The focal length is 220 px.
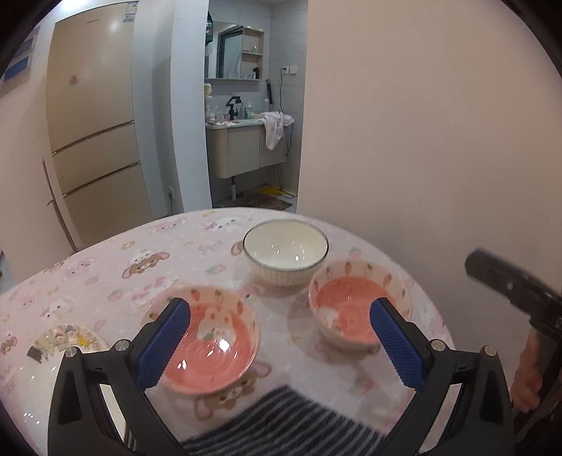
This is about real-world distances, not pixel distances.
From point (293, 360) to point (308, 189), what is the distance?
1.604 feet

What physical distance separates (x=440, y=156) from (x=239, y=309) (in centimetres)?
45.4

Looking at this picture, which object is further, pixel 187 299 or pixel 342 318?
pixel 342 318

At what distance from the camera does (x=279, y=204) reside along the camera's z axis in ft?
6.942

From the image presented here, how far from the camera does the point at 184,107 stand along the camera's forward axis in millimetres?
1070

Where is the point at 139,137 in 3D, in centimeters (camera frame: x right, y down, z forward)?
(-110.1, -77.3, 128.3)

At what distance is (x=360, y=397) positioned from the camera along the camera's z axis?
16.8 centimetres

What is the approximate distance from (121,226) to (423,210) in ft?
4.642

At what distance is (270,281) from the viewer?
271mm

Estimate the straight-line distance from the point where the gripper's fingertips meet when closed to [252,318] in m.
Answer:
0.082

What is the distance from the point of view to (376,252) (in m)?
0.376

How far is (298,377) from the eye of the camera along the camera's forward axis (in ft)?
0.634

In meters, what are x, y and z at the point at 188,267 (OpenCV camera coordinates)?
(-0.151, 0.050, 0.330)

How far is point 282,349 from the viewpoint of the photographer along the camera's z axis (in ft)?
0.731

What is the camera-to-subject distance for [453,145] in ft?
0.973

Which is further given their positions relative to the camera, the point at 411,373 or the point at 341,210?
the point at 341,210

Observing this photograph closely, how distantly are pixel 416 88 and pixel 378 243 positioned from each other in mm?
390

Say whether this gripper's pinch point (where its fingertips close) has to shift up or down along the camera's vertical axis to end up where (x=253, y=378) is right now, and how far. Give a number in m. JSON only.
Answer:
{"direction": "down", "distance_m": 0.114}

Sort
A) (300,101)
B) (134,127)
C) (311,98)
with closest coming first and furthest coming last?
(311,98) < (134,127) < (300,101)

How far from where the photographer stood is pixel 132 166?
0.948 metres

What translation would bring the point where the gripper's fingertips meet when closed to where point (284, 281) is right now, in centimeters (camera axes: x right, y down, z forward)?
(0.5, 1.9, 13.1)

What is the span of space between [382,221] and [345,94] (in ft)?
1.049

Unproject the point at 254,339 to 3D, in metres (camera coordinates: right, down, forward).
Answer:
(-0.024, 0.095, 0.182)

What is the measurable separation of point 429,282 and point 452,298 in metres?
0.084

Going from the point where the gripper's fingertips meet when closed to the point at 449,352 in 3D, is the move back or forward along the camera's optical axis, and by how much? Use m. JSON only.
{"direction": "back", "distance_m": 0.078}

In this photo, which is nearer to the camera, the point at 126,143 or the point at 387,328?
the point at 387,328

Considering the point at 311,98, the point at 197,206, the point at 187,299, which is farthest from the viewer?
the point at 197,206
